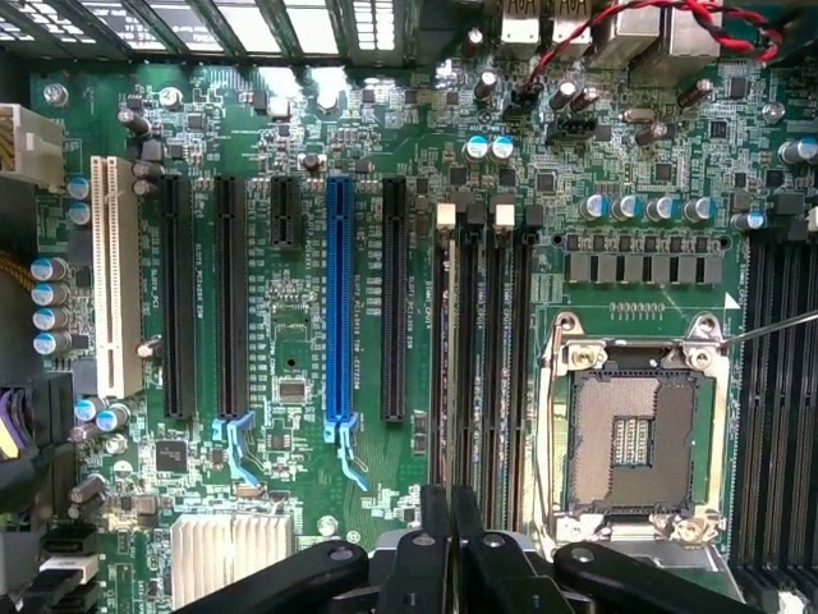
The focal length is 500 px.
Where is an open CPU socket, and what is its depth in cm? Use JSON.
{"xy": [632, 435], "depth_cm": 20.1}
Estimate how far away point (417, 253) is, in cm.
19.5
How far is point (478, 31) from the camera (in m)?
0.179
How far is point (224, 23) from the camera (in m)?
0.160
